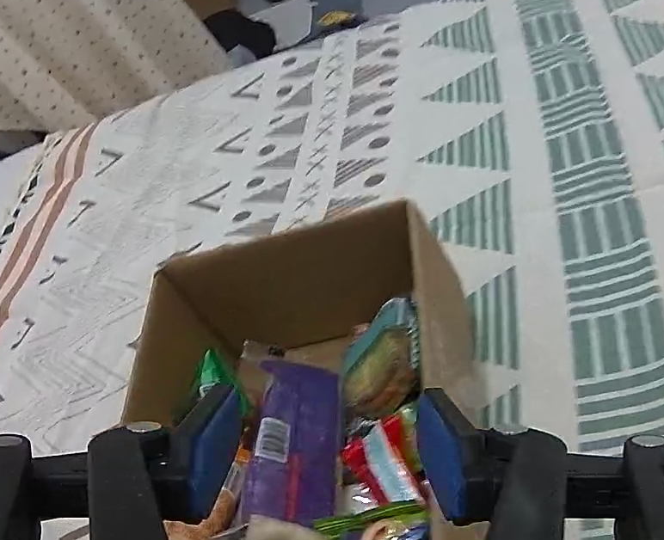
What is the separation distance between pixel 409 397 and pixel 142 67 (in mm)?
784

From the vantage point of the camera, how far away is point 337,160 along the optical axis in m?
0.541

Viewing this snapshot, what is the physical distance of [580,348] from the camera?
32.9cm

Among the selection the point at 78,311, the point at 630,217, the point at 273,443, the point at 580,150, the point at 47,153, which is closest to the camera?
the point at 273,443

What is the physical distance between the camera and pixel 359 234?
0.328 meters

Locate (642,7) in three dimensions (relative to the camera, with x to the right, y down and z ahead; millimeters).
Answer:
(275, -229, 484)

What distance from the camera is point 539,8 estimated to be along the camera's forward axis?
0.550 meters

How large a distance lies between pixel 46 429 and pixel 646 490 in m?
0.484

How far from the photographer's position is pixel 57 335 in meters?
0.543

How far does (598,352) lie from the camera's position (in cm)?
32.3

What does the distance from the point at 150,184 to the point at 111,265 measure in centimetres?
11.0

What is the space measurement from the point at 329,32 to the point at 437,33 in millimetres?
1148

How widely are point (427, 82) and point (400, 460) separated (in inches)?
14.89

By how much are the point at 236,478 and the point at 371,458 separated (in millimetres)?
65

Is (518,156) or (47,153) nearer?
(518,156)

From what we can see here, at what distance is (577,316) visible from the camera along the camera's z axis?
342 millimetres

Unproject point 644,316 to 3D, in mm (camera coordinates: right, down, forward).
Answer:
(170, 26, 321)

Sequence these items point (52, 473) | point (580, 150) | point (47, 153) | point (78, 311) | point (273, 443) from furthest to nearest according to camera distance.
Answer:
point (47, 153), point (78, 311), point (580, 150), point (273, 443), point (52, 473)

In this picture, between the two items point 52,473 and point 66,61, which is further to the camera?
point 66,61

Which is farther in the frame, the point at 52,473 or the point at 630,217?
the point at 630,217

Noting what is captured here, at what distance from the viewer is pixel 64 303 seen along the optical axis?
0.575 meters

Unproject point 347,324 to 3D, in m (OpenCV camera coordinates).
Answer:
(0.009, 0.032, 0.382)

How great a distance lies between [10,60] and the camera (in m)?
0.825
